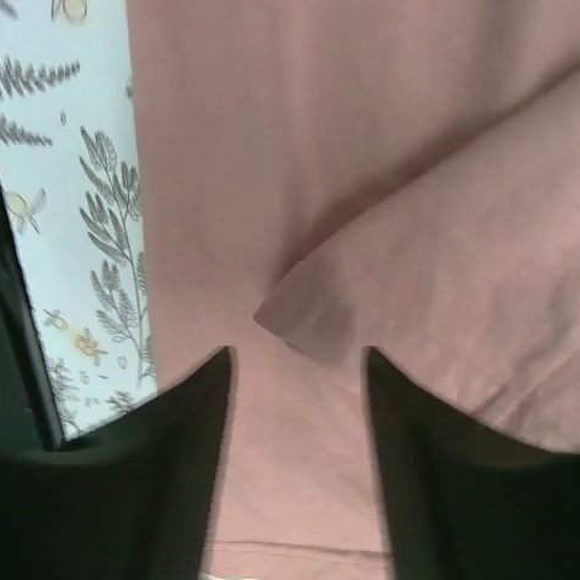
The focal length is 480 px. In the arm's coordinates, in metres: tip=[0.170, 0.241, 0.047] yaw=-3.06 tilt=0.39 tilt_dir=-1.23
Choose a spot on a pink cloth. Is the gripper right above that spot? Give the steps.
Pink cloth: pixel (286, 115)
Going straight down, the gripper lands at: (308, 304)
Error right in the image ≈ -0.007 m
Error up in the image ≈ 0.067 m
Image right, in the arm's axes = (cos(yaw), sin(yaw)) = (cos(-3.06), sin(-3.06)) = (-0.997, -0.082)
Image up, in the arm's axes = (-sin(yaw), cos(yaw)) = (0.082, -0.997)
Move = error right * image right + error up * image up = -0.007 * (-0.997, -0.082) + 0.067 * (0.082, -0.997) = (0.012, -0.066) m
Target = tip + move = (0.170, 0.241) + (0.012, -0.066) = (0.182, 0.175) m
Distance to move = sqrt(0.012^2 + (-0.066)^2) = 0.067 m
Lined up (within 0.02 m)? 0.067 >= 0.02, so no
